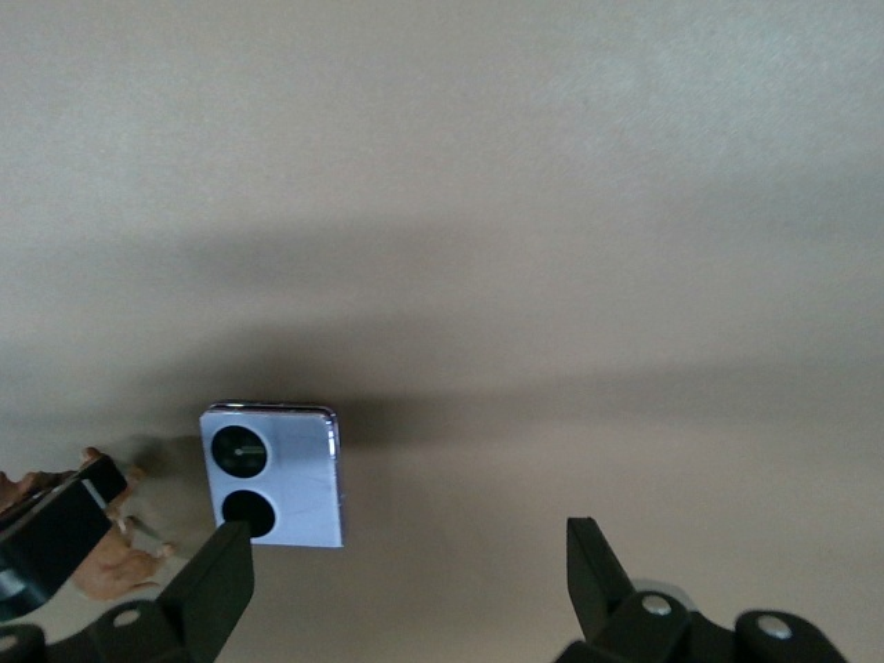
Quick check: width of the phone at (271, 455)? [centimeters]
7.2 cm
